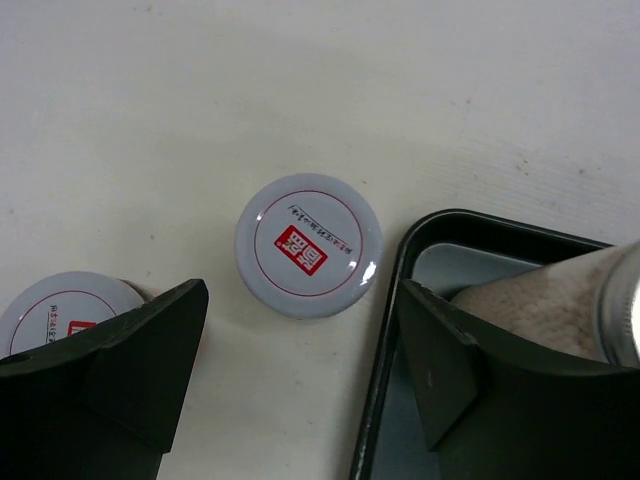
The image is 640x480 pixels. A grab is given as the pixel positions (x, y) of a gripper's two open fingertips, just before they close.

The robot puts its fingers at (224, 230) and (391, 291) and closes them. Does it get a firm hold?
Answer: Yes

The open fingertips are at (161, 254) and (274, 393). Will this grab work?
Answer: No

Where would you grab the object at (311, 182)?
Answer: [[221, 255], [395, 256]]

